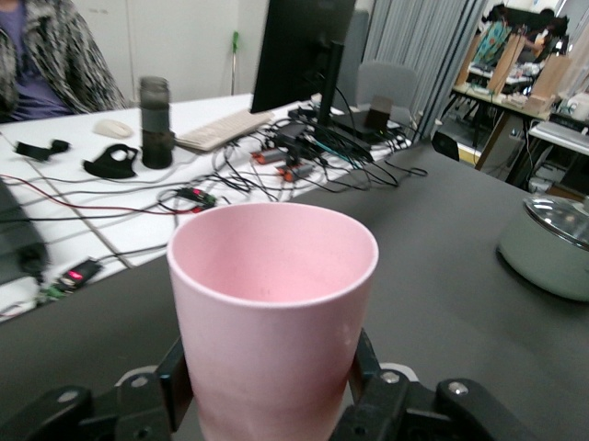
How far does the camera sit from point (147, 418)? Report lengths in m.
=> I'd estimate 0.088 meters.
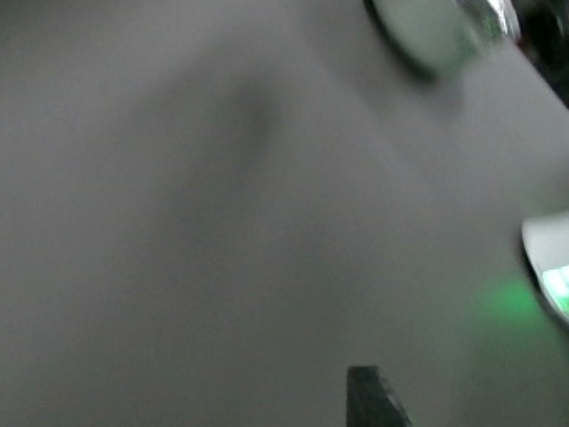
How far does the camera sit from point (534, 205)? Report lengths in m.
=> I'd estimate 1.236 meters.
